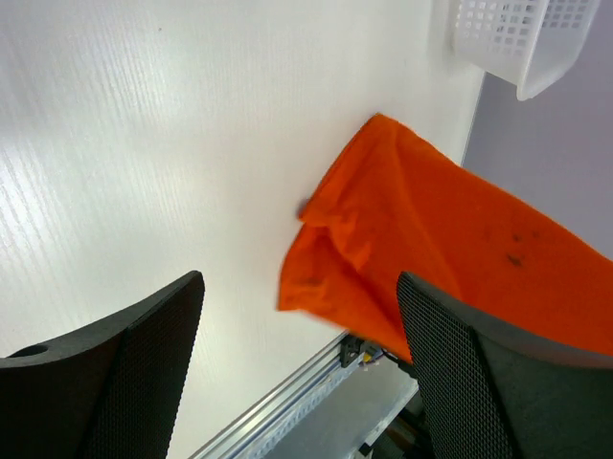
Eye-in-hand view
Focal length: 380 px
Query: Distance of the surface at (113, 19) from camera < 50 cm?
Result: yes
Query: how far is the surface at (127, 217) from the surface at (113, 19) in real life
Measure in cm.
Result: Estimated: 12.0 cm.
Query: distance camera the surface at (521, 334)
Measure in cm.
Result: That's 8.5 cm.
Query: Distance from camera to the surface at (366, 193): does it exceed 16 cm?
Result: yes
Query: the depth at the surface at (517, 44), in cm?
Result: 39.9 cm, roughly.
Query: What's the depth of the surface at (72, 95) in this frame, in cm?
Result: It's about 20.4 cm away.
Query: Next: the surface at (80, 162) or the surface at (127, 217), which is closer to the camera?
Result: The surface at (80, 162), I think.
Query: The surface at (366, 193) to the surface at (521, 334), how far, in cm?
Result: I get 31.7 cm.
